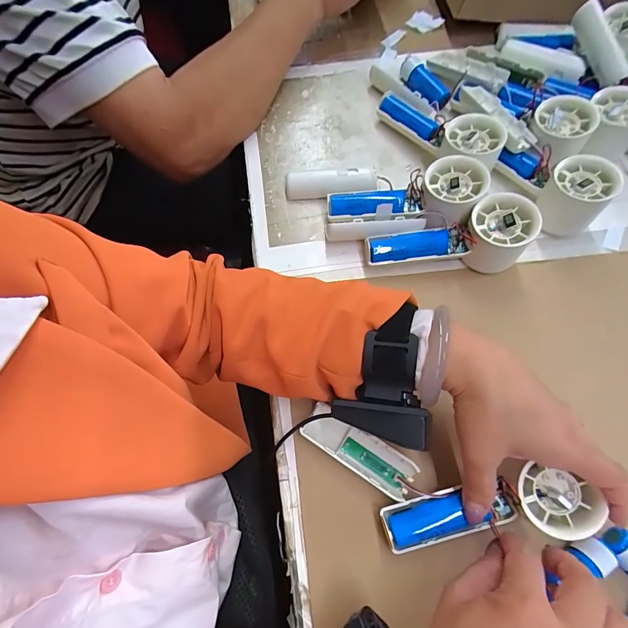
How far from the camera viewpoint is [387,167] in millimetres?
436

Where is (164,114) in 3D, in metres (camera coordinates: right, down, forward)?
(-0.141, -0.185, 0.350)

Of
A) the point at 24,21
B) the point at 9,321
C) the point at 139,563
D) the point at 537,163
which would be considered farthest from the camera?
the point at 537,163

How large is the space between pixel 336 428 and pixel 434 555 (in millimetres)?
121

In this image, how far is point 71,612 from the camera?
0.559ft

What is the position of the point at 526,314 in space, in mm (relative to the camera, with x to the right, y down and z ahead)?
(212, 3, 375)

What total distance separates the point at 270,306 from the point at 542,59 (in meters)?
0.446

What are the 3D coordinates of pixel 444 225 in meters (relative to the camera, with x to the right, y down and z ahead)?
(0.125, -0.084, 0.366)

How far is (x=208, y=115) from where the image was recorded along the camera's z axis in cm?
38.7

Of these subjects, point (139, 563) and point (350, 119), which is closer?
point (139, 563)

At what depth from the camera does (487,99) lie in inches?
16.55

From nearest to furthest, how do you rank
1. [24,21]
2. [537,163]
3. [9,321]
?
[9,321] < [24,21] < [537,163]

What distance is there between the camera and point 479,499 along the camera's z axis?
24.9cm

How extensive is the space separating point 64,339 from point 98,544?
11.8cm

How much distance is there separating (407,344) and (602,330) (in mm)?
256

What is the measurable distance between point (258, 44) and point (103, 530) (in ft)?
1.621

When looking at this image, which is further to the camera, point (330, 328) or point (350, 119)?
point (350, 119)

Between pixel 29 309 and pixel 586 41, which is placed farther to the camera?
pixel 586 41

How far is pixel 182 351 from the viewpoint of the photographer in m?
0.274

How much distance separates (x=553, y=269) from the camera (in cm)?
37.3

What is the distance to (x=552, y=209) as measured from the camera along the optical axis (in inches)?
14.78

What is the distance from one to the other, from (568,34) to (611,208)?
228mm

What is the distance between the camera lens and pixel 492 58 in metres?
0.454
